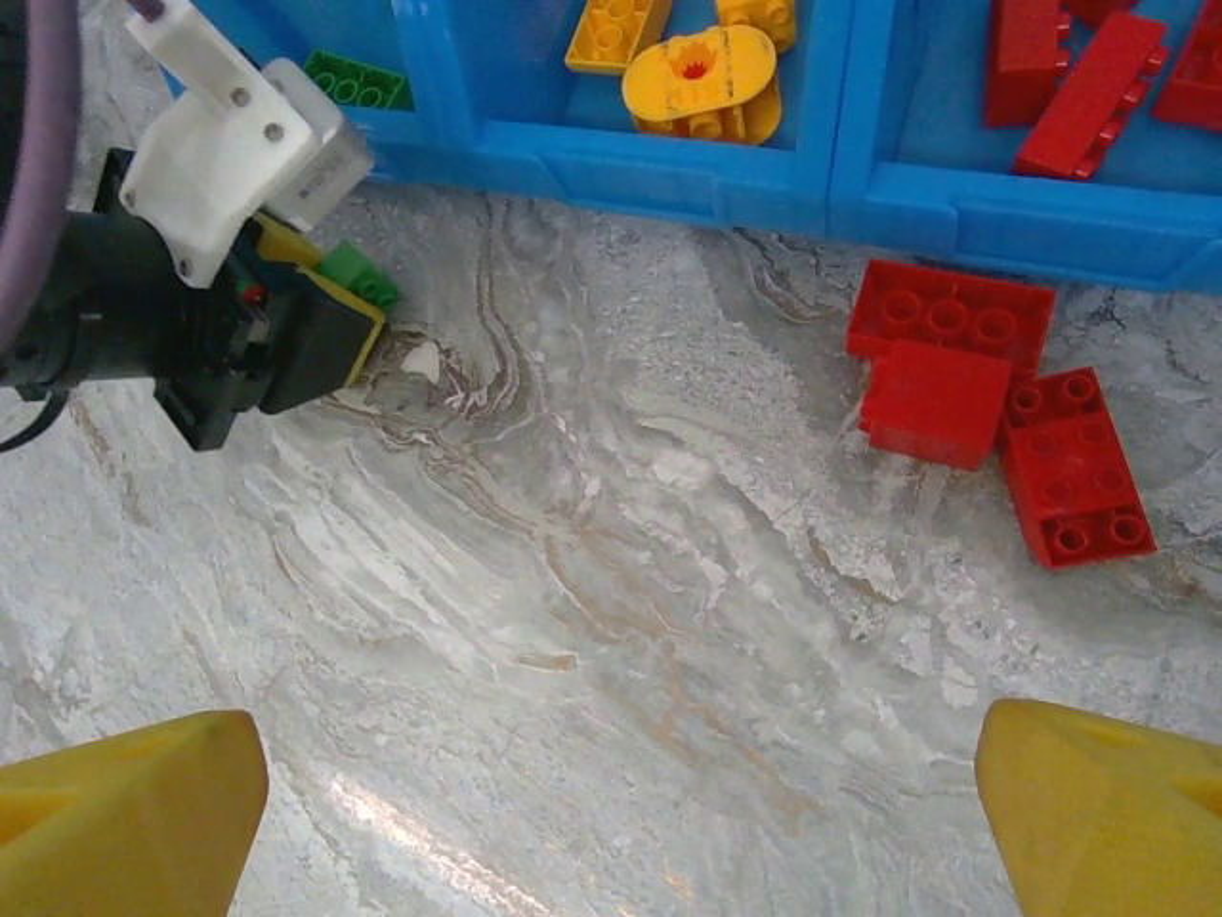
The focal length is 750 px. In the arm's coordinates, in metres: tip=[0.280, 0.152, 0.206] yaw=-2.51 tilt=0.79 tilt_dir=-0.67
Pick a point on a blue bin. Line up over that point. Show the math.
Blue bin: pixel (923, 182)
Where the gripper would land: (762, 713)
Gap right in the image ~ 0.070 m
Gap up in the image ~ 0.164 m
Image right, in the arm's axes = (cos(yaw), sin(yaw)) = (cos(-2.51), sin(-2.51)) = (-0.807, -0.590)
Image up, in the arm's axes = (-sin(yaw), cos(yaw)) = (0.590, -0.807)
Move = gap right * image right + gap up * image up = 0.070 * (-0.807, -0.590) + 0.164 * (0.590, -0.807) = (0.040, -0.174) m
New position = tip + move = (0.280, 0.152) + (0.040, -0.174) = (0.320, -0.022) m
Length of the move = sqrt(0.040**2 + (-0.174)**2) = 0.179 m
Lined up before moving (within 0.02 m)? 0.179 >= 0.02, so no
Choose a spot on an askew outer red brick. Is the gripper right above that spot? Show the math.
Askew outer red brick: pixel (936, 400)
Where the gripper would land: (762, 713)
Gap right in the image ~ 0.068 m
Gap up in the image ~ 0.099 m
Image right, in the arm's axes = (cos(yaw), sin(yaw)) = (cos(-2.51), sin(-2.51)) = (-0.807, -0.590)
Image up, in the arm's axes = (-sin(yaw), cos(yaw)) = (0.590, -0.807)
Move = gap right * image right + gap up * image up = 0.068 * (-0.807, -0.590) + 0.099 * (0.590, -0.807) = (0.004, -0.120) m
New position = tip + move = (0.280, 0.152) + (0.004, -0.120) = (0.284, 0.032) m
Length of the move = sqrt(0.004**2 + (-0.120)**2) = 0.120 m
Lined up (within 0.02 m)? 0.120 >= 0.02, so no
